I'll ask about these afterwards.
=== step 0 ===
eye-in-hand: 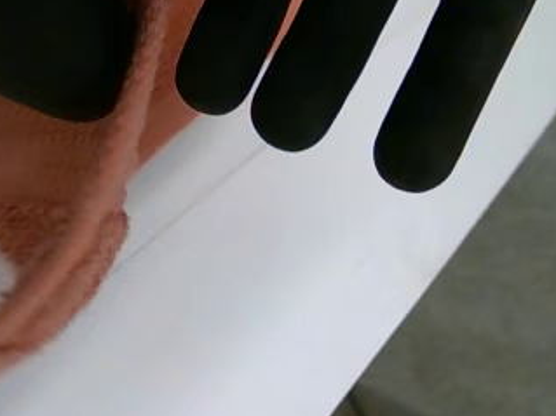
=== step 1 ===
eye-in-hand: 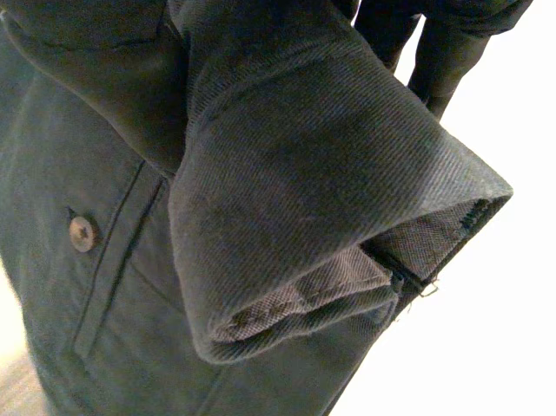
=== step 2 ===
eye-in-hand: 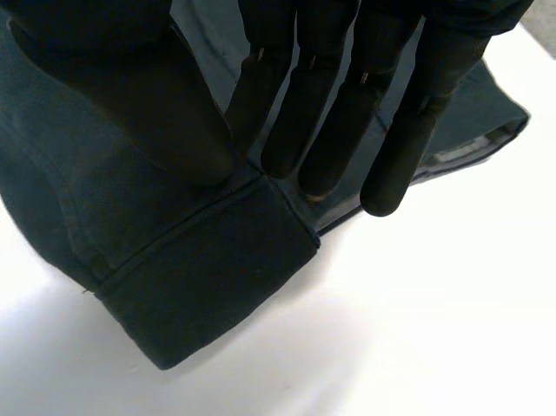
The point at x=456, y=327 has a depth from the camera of 243 millimeters.
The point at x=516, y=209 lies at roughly 320 millimeters from the camera.
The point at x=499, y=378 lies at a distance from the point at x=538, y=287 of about 92 millimeters.
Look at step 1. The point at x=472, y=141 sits 611 millimeters from the camera.
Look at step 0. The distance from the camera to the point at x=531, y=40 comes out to 459 millimeters.
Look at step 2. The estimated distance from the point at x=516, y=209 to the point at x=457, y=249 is 105 millimeters.
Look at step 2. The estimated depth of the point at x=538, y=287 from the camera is 281 millimeters.
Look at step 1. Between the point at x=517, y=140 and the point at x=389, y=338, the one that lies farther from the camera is the point at x=517, y=140.
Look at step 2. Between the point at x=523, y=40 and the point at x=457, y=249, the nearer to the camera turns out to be the point at x=457, y=249.
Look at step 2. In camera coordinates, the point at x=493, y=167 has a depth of 338 millimeters.
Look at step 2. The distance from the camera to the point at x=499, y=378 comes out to 237 millimeters.
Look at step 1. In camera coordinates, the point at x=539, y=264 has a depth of 528 millimeters.
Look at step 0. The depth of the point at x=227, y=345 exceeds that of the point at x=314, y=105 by 141 millimeters.
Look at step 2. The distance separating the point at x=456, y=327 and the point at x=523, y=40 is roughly 581 millimeters.
